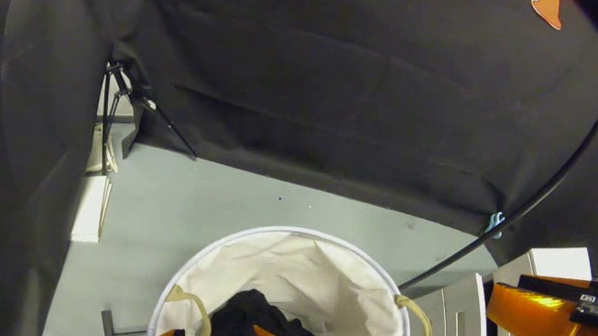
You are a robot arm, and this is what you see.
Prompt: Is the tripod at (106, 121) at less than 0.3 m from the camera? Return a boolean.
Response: False

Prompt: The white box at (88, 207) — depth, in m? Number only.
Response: 0.720

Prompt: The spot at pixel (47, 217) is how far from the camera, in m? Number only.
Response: 0.559

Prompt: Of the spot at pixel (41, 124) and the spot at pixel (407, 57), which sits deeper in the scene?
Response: spot at pixel (407, 57)

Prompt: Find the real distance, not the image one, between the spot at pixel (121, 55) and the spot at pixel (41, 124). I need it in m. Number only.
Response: 0.342

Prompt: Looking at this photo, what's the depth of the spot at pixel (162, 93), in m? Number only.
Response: 0.810

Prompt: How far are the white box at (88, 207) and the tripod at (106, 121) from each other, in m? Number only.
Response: 0.320

